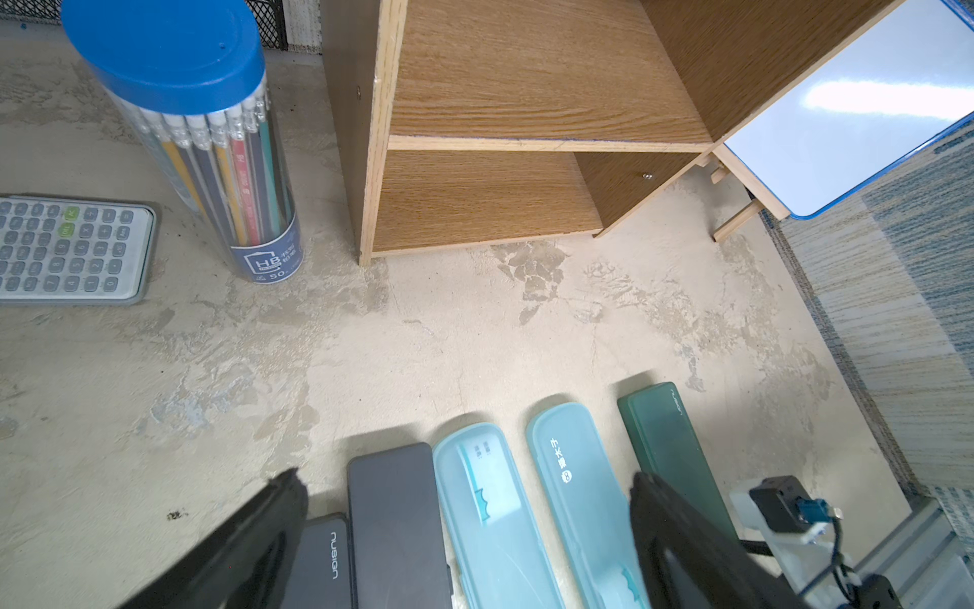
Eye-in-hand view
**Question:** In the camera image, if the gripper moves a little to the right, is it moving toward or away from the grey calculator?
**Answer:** away from

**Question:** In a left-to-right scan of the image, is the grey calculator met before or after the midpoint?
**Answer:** before

